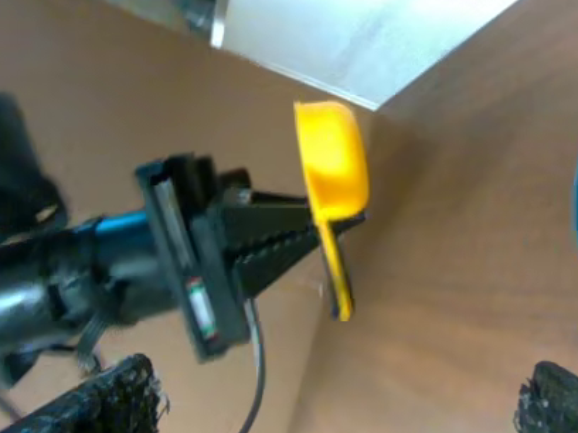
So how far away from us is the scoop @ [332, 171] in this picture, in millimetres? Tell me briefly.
The depth is 216 mm.
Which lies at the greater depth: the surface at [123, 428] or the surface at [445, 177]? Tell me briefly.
That would be the surface at [445, 177].
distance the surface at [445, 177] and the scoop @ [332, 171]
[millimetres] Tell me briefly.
They're about 447 mm apart.
